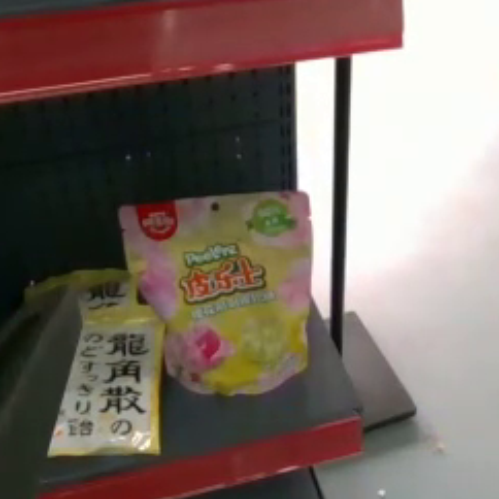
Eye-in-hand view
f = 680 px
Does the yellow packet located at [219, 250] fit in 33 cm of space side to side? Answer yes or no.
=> Yes
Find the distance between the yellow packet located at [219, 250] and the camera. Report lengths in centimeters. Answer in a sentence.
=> In camera coordinates, the yellow packet located at [219, 250] has a depth of 62.1 cm.
